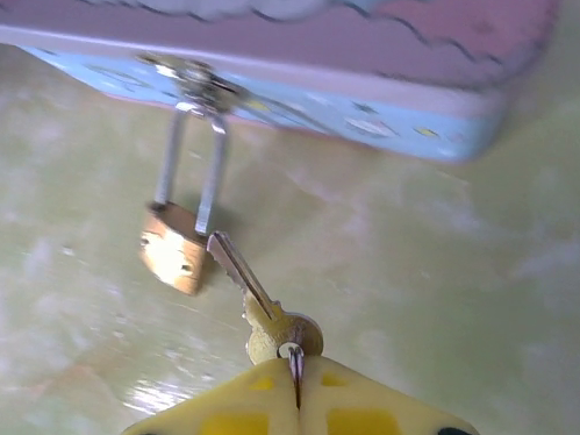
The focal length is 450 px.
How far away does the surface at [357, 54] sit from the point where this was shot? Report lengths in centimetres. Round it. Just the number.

9

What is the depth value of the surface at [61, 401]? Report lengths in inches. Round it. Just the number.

8

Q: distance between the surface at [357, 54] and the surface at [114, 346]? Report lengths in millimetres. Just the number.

157

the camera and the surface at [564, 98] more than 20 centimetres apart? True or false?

False

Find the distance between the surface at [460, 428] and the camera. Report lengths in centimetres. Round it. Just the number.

7

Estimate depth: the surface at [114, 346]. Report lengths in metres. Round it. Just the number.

0.19

